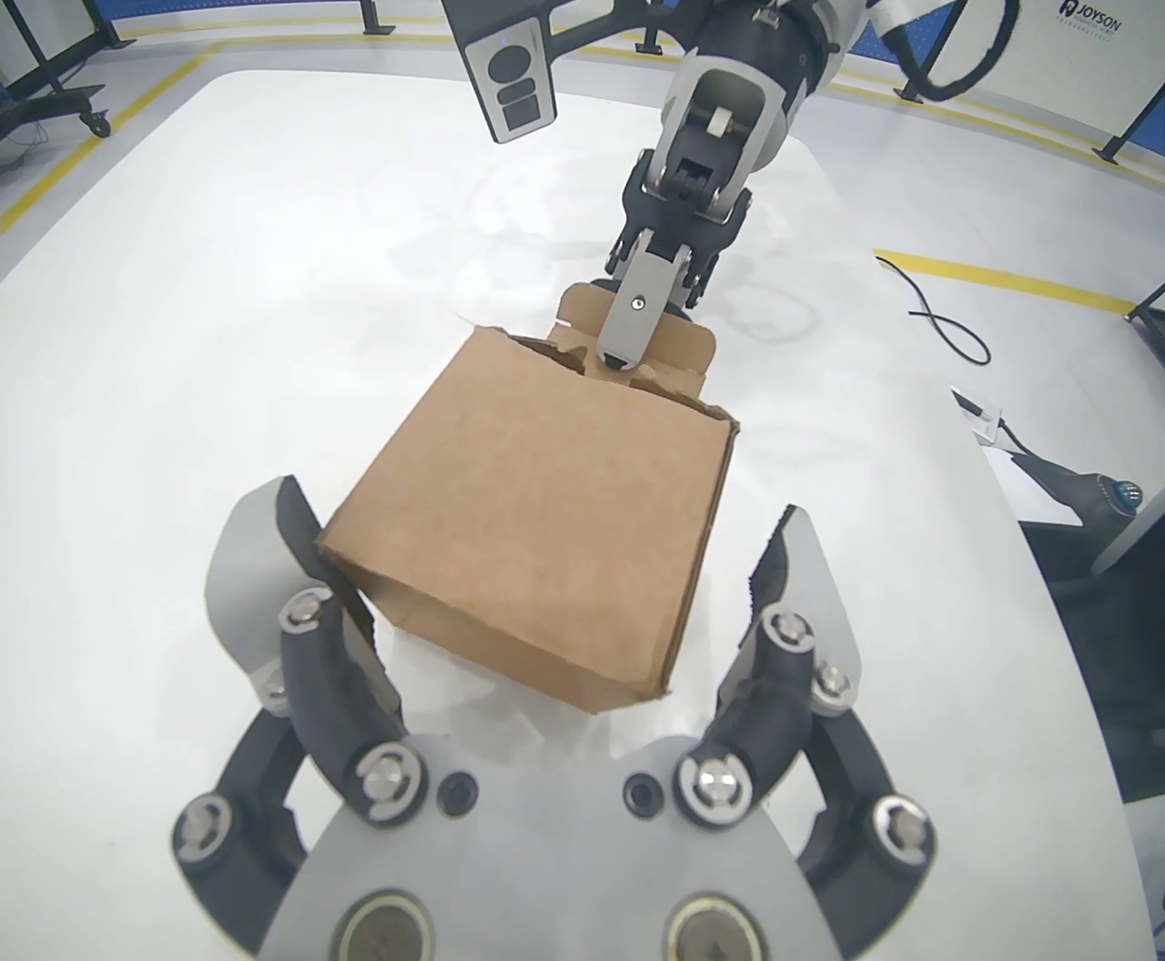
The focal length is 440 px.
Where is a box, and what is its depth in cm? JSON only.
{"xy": [531, 521], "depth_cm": 9.9}
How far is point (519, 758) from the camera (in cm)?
14.4
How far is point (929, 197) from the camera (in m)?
1.606
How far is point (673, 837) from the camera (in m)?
0.052
